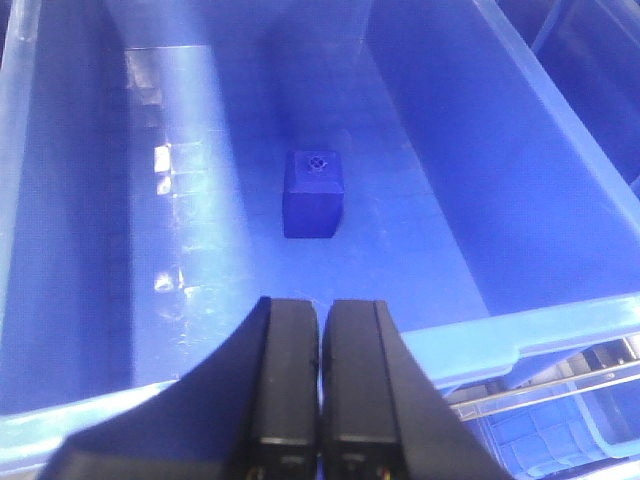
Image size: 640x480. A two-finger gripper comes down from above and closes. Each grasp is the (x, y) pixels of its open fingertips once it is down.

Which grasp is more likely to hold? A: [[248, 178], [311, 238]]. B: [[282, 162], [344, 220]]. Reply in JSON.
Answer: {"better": "B", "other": "slips"}

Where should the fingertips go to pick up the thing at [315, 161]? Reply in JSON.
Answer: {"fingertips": [[270, 188], [350, 190]]}

